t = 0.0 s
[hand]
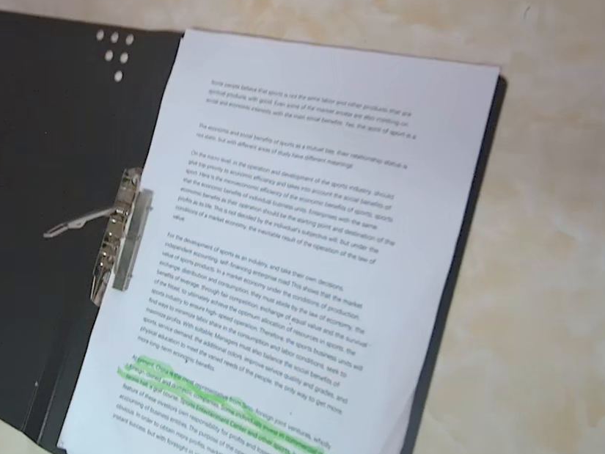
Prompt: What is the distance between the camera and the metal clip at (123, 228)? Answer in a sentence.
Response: The camera is separated from the metal clip at (123, 228) by 344 mm.

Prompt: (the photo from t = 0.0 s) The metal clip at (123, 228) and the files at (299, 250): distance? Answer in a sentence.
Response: A string stretched from the metal clip at (123, 228) to the files at (299, 250) would measure 130 mm.

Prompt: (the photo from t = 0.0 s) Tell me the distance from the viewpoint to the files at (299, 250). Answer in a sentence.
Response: The picture puts the files at (299, 250) at a depth of 322 mm.

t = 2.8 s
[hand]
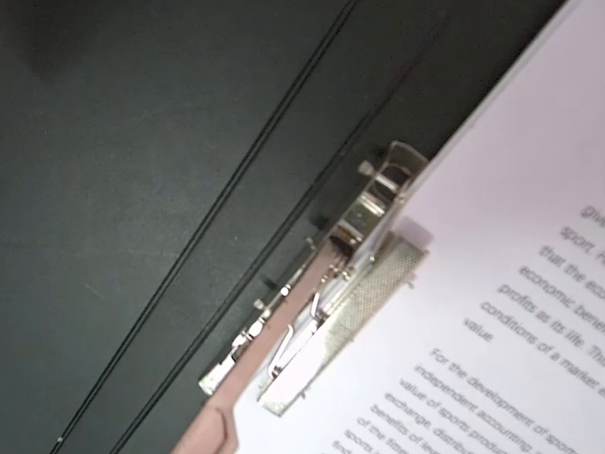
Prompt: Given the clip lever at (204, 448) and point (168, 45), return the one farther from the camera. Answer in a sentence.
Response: Seen from the camera, of the clip lever at (204, 448) and point (168, 45) the further one is point (168, 45).

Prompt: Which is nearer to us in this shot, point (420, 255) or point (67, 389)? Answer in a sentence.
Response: Between point (420, 255) and point (67, 389), the one that comes first in depth is point (420, 255).

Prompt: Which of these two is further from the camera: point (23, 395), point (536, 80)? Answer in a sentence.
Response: Between point (536, 80) and point (23, 395), the one that lies farther from the camera is point (23, 395).

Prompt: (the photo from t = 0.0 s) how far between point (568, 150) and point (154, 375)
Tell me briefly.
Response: From point (568, 150) to point (154, 375) it is 278 mm.

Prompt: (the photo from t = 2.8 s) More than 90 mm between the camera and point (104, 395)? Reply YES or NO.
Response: YES

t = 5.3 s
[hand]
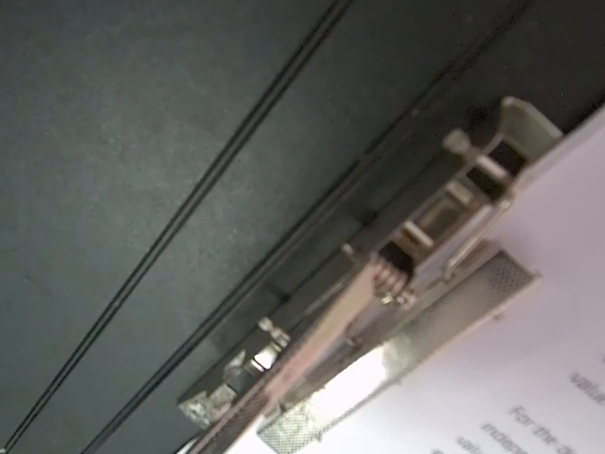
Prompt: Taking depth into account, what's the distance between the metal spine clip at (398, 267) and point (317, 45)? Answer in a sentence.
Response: Measured in 3D, the distance from the metal spine clip at (398, 267) to point (317, 45) is 39 mm.

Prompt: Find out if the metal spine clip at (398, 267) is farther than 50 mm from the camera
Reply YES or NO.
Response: YES

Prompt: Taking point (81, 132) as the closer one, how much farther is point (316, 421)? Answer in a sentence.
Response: Point (316, 421) sits deeper in the scene than point (81, 132), by 23 mm.

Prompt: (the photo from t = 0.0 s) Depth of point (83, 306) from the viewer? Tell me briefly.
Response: In camera coordinates, point (83, 306) has a depth of 343 mm.

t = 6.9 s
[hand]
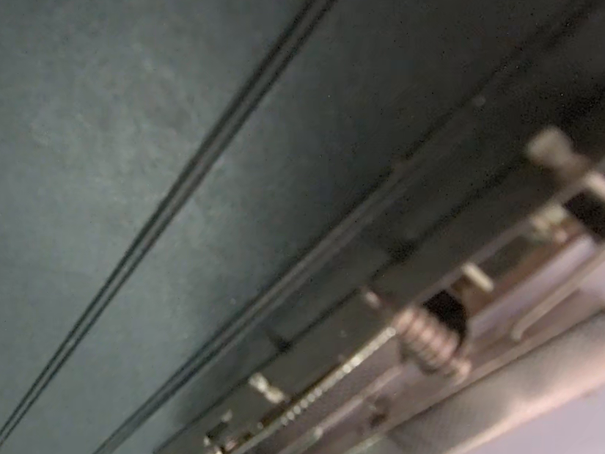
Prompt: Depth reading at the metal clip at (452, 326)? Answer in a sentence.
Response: From the viewpoint of this photo, the metal clip at (452, 326) is 68 mm away.

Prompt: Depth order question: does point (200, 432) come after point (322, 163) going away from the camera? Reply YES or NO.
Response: YES

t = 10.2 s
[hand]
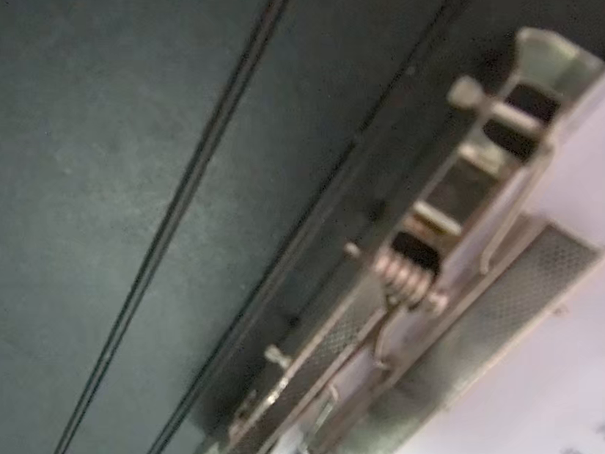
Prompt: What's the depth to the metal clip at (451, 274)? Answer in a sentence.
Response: The metal clip at (451, 274) is at a depth of 79 mm.

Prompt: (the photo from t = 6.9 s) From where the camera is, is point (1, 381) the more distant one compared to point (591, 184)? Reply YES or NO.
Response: YES

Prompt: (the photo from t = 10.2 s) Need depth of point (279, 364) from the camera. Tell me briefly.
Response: The z-distance from the camera to point (279, 364) is 88 mm.

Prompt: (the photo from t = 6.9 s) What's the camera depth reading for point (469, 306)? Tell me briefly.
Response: The distance between the lens and point (469, 306) is 69 mm.

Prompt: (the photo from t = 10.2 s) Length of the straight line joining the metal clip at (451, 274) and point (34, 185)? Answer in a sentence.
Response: The Euclidean distance from the metal clip at (451, 274) to point (34, 185) measures 71 mm.

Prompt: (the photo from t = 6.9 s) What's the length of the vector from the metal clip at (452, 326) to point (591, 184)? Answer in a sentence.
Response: Point (591, 184) lies at a distance from the metal clip at (452, 326) of about 22 mm.

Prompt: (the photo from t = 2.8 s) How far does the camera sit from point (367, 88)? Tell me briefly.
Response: The depth of point (367, 88) is 133 mm.

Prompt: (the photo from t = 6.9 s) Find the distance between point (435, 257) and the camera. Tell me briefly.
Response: The z-distance from the camera to point (435, 257) is 66 mm.

